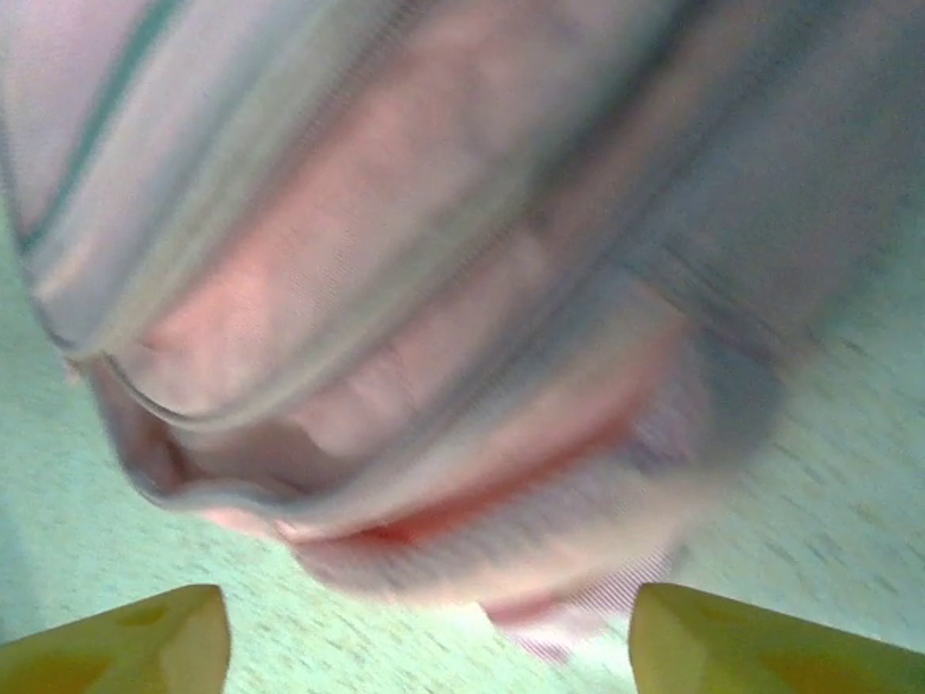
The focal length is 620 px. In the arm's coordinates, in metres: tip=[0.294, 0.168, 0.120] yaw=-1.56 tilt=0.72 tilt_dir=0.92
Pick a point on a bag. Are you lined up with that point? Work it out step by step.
Bag: at (423, 289)
Where the gripper would land if lowered vertically: (553, 542)
Offset right in the picture ~ -0.026 m
Offset up in the picture ~ 0.054 m
Picture right, in the arm's axes = (cos(yaw), sin(yaw)) = (cos(-1.56), sin(-1.56)) = (0.011, -1.000)
Picture up, in the arm's axes = (-sin(yaw), cos(yaw)) = (1.000, 0.011)
Move = offset right * picture right + offset up * picture up = -0.026 * (0.011, -1.000) + 0.054 * (1.000, 0.011) = (0.054, 0.027) m
Target = tip + move = (0.294, 0.168) + (0.054, 0.027) = (0.348, 0.195) m
Length of the move = sqrt(0.054**2 + 0.027**2) = 0.060 m
Lined up (within 0.02 m)? 0.060 >= 0.02, so no
